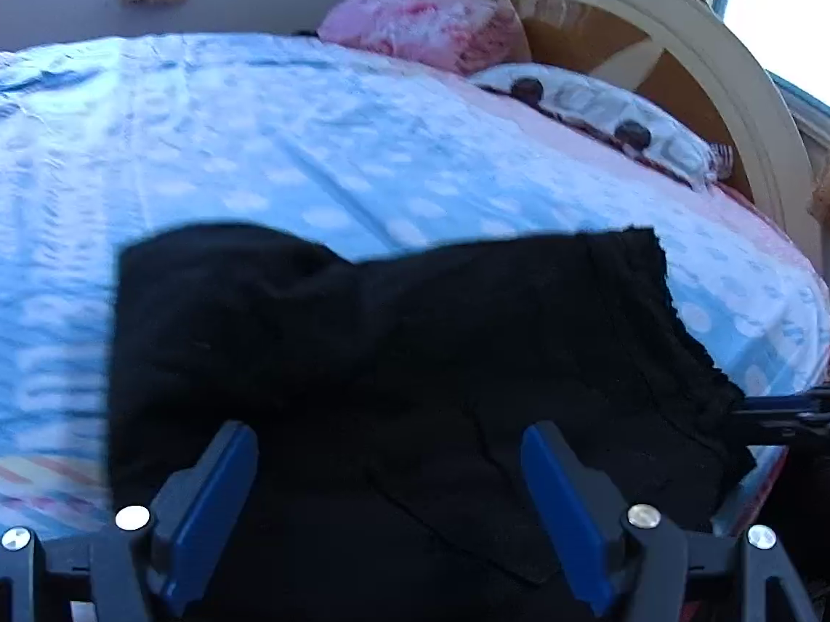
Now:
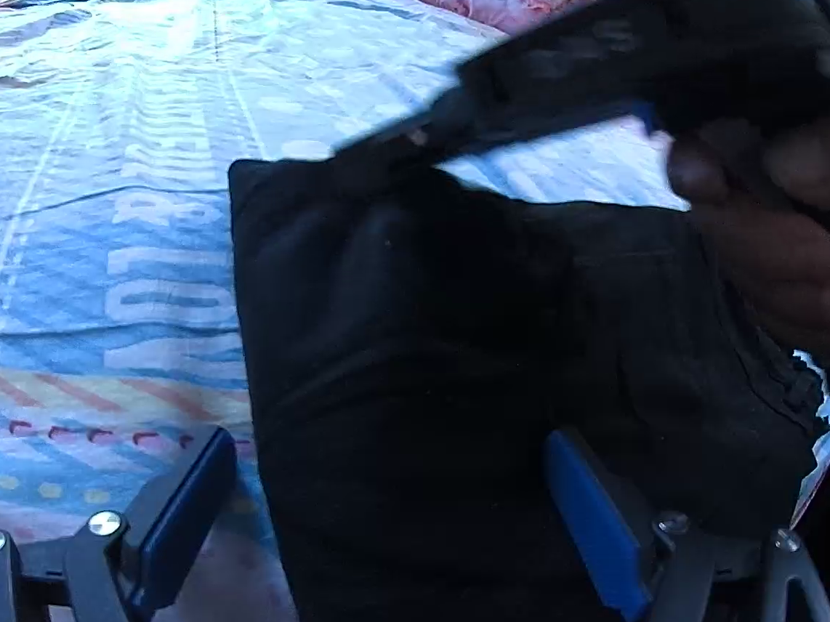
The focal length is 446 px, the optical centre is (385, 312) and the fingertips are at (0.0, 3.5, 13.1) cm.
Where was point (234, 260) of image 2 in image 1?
[115, 349]
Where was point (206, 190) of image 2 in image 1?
[100, 287]
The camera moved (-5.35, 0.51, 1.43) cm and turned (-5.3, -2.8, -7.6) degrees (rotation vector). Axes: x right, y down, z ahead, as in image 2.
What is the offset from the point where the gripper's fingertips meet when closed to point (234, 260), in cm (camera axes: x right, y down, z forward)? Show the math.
Same point in image 1: (115, 349)
Lens distortion: too large to triangulate
Depth by eye ≈ 15.0 cm
Right of the camera ≈ -5.3 cm
Down from the camera ≈ -1.8 cm
From the fingertips = (right, down, depth) - fingertips = (-5.3, -1.8, 15.0) - (0.0, 3.5, 13.1) = (-5.3, -5.3, 1.9) cm
Between the fingers? no
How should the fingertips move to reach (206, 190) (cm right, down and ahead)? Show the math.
Same point in image 1: (100, 287)
Lens distortion: too large to triangulate
Depth by eye ≈ 18.6 cm
Right of the camera ≈ -8.2 cm
Down from the camera ≈ -5.5 cm
From the fingertips = (right, down, depth) - fingertips = (-8.2, -5.5, 18.6) - (0.0, 3.5, 13.1) = (-8.2, -9.0, 5.5) cm
Between the fingers? no
